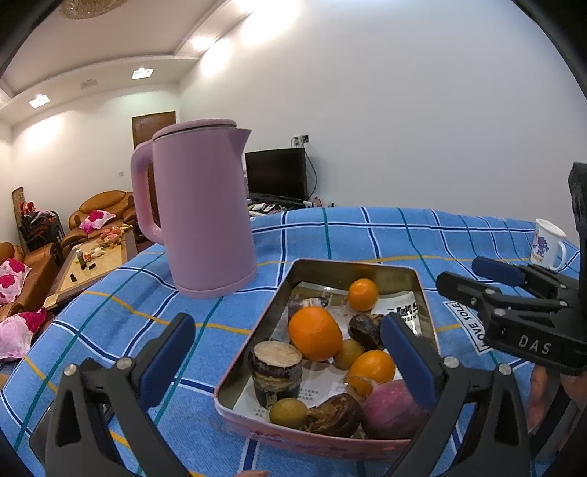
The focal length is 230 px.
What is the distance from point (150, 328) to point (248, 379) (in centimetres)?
14.2

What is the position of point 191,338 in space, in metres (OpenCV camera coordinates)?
(-0.047, 0.043, 0.097)

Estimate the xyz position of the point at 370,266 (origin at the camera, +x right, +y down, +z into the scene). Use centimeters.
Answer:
(9.6, 1.8, 24.8)

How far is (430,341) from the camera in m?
0.149

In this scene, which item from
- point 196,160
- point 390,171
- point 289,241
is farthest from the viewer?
point 390,171

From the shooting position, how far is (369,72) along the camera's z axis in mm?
1113

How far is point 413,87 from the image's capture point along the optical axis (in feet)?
3.186

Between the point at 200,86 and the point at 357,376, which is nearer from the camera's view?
the point at 357,376

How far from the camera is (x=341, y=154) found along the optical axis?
155.5 centimetres

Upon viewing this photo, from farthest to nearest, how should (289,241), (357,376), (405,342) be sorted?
(289,241) > (357,376) > (405,342)

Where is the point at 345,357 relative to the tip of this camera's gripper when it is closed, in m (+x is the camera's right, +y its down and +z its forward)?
(0.049, 0.054, 0.038)

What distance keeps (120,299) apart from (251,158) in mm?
2078

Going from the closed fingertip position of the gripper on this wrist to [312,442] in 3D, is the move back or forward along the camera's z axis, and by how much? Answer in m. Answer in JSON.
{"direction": "back", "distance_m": 0.040}

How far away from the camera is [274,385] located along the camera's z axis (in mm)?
140

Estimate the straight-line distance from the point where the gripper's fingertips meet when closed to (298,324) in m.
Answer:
0.039

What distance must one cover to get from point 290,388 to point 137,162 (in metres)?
0.342

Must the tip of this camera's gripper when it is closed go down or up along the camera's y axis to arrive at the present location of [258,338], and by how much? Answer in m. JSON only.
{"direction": "down", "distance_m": 0.038}

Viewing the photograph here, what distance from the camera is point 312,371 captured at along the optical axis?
0.173 meters

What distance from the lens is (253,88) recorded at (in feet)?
6.244

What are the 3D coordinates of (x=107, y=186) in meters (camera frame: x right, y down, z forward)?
(-3.103, -1.113, 2.821)

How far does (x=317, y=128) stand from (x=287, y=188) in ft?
1.921

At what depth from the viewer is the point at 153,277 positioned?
303 mm

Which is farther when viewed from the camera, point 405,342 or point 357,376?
point 357,376

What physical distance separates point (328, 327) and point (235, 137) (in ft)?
0.770

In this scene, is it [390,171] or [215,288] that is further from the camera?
[390,171]

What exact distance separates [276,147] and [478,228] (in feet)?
6.460

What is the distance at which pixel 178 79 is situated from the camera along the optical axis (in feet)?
9.706
